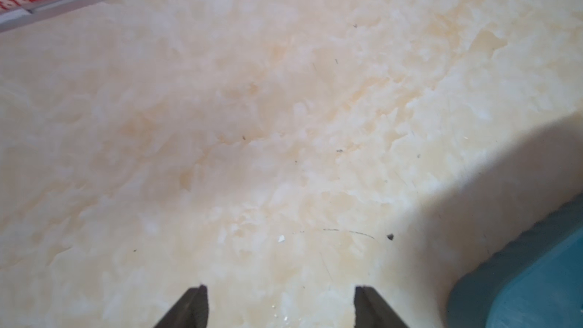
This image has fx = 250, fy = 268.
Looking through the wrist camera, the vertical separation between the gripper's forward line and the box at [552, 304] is 4 inches down.
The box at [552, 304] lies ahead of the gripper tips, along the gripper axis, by 3 inches.
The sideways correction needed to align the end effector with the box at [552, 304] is 9 inches right.
